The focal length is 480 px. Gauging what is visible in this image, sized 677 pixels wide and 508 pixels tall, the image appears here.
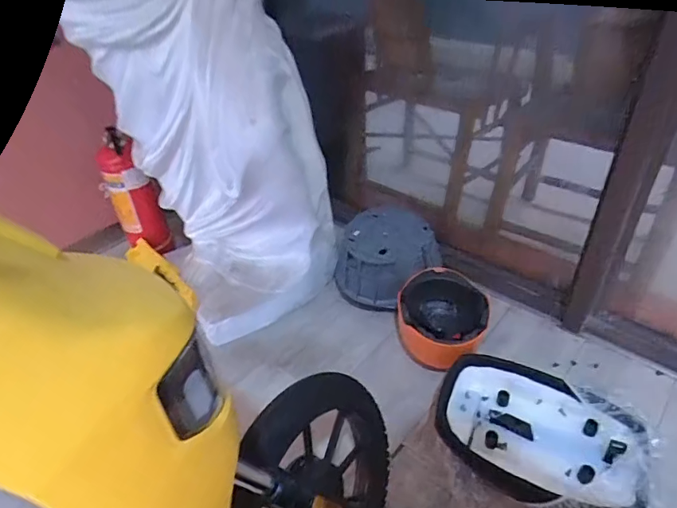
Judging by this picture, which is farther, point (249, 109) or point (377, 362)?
point (377, 362)

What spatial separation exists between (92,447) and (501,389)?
882mm

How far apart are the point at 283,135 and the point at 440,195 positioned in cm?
113.8

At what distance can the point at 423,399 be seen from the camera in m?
1.176

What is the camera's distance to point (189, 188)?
3.834ft

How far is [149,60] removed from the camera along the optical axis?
2.983 ft

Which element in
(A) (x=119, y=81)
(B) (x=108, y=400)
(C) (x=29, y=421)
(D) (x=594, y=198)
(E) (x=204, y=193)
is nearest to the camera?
(C) (x=29, y=421)

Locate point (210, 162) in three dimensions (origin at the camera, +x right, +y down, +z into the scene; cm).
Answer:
(-28.0, -20.0, 104.2)

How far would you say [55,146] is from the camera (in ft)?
6.348

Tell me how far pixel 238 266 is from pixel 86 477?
3.270 ft

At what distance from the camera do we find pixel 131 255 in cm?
143.2

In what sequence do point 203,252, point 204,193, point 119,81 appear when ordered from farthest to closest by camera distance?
point 203,252 → point 204,193 → point 119,81

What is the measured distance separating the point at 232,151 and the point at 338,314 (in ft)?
1.862

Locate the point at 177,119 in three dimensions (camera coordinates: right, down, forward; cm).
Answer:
(-33.9, -28.2, 100.1)

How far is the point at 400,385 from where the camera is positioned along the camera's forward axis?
1188mm

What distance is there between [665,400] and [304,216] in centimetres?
92.6

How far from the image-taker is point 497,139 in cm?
163.8

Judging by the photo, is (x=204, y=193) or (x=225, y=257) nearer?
(x=204, y=193)

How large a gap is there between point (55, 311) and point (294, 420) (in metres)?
0.468

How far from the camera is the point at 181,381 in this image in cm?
37.4

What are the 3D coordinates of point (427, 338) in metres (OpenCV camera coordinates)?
(0.200, 0.190, 1.075)

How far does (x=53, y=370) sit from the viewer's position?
295mm

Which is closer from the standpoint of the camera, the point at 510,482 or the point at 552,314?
the point at 510,482
